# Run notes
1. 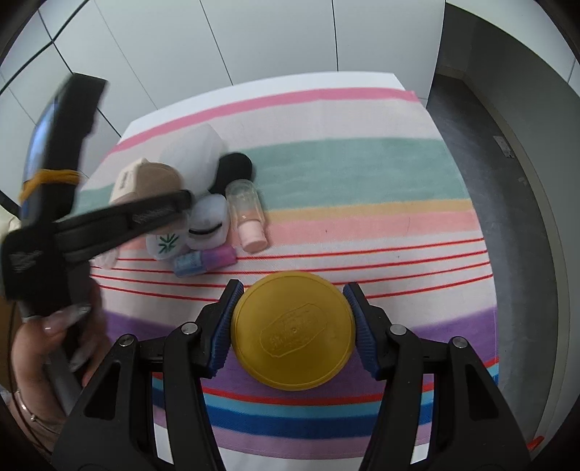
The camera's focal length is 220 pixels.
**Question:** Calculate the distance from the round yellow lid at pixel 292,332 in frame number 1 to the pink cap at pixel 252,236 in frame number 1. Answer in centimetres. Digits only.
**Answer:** 10.4

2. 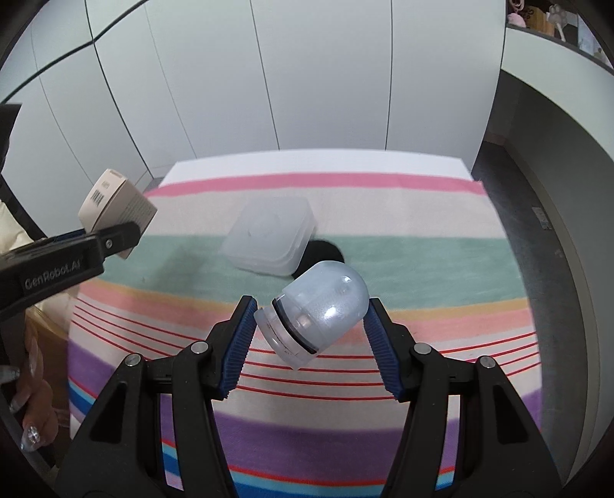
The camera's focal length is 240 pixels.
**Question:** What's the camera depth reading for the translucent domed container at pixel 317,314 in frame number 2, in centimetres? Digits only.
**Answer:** 10.3

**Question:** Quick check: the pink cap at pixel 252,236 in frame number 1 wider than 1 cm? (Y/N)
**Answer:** Y

